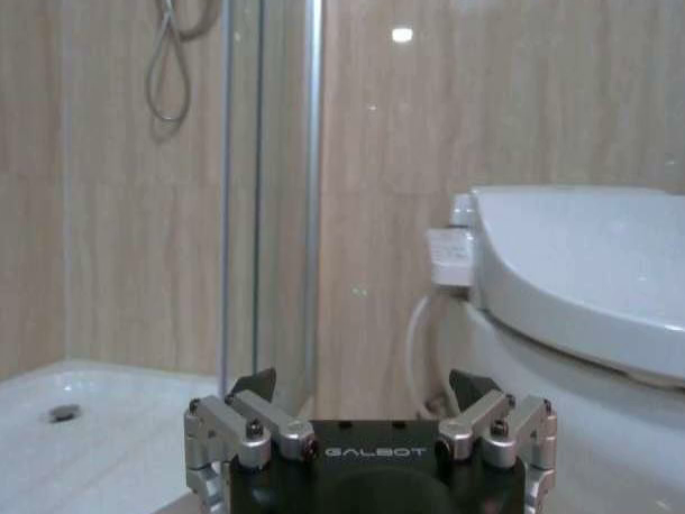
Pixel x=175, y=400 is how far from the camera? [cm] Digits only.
100.5
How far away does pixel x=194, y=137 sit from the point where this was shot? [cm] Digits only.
109.4
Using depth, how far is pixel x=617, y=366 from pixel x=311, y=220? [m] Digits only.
0.799
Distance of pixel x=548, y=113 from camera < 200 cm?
yes
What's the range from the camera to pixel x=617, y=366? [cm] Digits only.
37.0
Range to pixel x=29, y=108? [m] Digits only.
1.073
